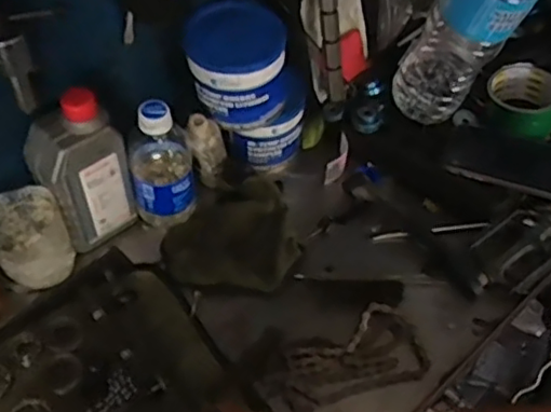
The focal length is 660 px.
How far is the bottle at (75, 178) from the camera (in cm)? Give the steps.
Edge pixels: (60, 98), (133, 223)
True span ≈ 14.5 cm
Apparent span = √((133 − 60)² + (223 − 98)²) = 145 px
Distance from the camera = focal length × true span ÷ apparent span = 660 × 14.5 ÷ 145 = 66.0 cm
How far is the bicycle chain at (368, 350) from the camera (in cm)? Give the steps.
Edge pixels: (284, 392), (426, 352)
True span ≈ 14.6 cm
Apparent span = √((426 − 284)² + (392 − 352)²) = 148 px
Distance from the camera = focal length × true span ÷ apparent span = 660 × 14.6 ÷ 148 = 65.1 cm
